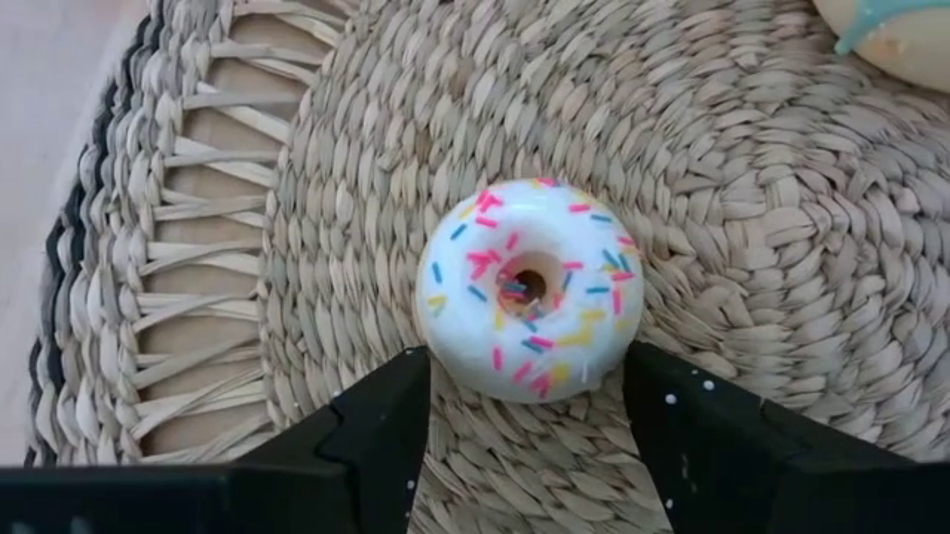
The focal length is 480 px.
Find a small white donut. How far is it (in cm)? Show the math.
Pixel: (529, 281)
Endpoints: (427, 249), (634, 334)
Apparent size = sqrt((634 - 427)**2 + (334 - 249)**2) = 224 px
Physical size ~ 4.5 cm
Distance from the camera = focal length * physical size / apparent size = 480 * 4.5 / 224 = 9.6 cm
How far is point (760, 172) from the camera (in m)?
0.112
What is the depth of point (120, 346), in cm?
12.4
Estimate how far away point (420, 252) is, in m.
0.119
